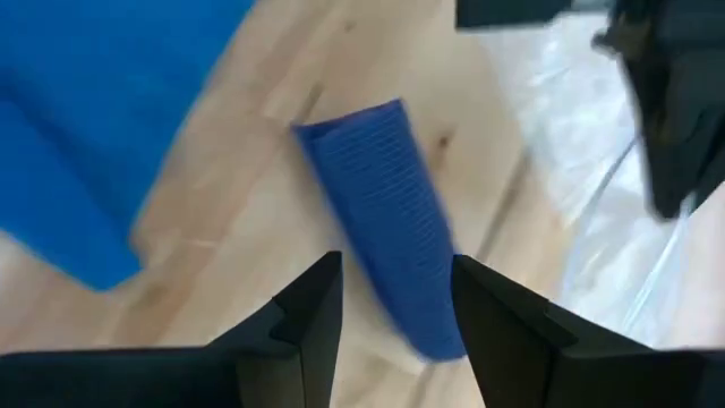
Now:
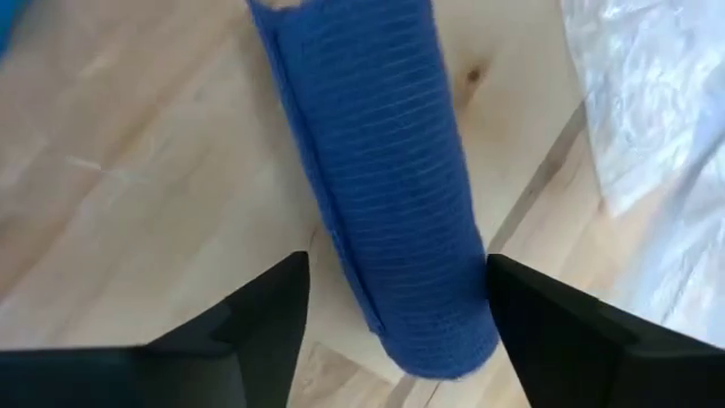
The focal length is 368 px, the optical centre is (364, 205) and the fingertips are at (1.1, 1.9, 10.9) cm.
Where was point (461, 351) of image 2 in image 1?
[452, 335]
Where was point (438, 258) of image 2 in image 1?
[433, 277]
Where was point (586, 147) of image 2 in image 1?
[534, 179]
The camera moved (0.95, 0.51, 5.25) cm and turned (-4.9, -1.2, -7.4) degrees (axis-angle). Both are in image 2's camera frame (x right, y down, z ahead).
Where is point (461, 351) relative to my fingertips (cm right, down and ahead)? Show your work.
Match in image 1: (452, 335)
Lens distortion: small
With the camera's turn undone = (452, 335) rotated by (4.9, 1.2, 7.4) degrees = (443, 312)
Shift in y = 312 - 351 = -39 px
Pixels from centre = 312 - 205 = 107 px
Depth = (focal length * move down - pixels from centre * move ahead) / shift = (368 * 0.51 - 107 * 5.25) / (-39) = (187.68 - 561.75) / (-39) = -374.07 / (-39) = 9.6 cm
Right of the camera = (x - centre x) * depth / focal length = (461 - 364) * 9.6 / 368 = 2.5 cm
Down from the camera = (y - centre y) * depth / focal length = (351 - 205) * 9.6 / 368 = 3.8 cm
From the fingertips = (right, down, depth) - fingertips = (2.5, 3.8, 9.6) - (1.1, 1.9, 10.9) = (1.4, 1.9, -1.3) cm
Between the fingers? maybe
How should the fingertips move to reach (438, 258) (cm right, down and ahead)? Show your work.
Match in image 1: (433, 277)
Lens distortion: small
With the camera's turn undone = (433, 277) rotated by (4.9, 1.2, 7.4) degrees = (432, 254)
Shift in x = 432 - 438 = -6 px, too small to triangulate
Depth: about 9.8 cm
Right of the camera = (x - centre x) * depth / focal length = (438 - 364) * 9.8 / 368 = 2.0 cm
Down from the camera = (y - centre y) * depth / focal length = (258 - 205) * 9.8 / 368 = 1.4 cm
From the fingertips = (right, down, depth) - fingertips = (2.0, 1.4, 9.8) - (1.1, 1.9, 10.9) = (0.9, -0.5, -1.1) cm
Between the fingers? yes
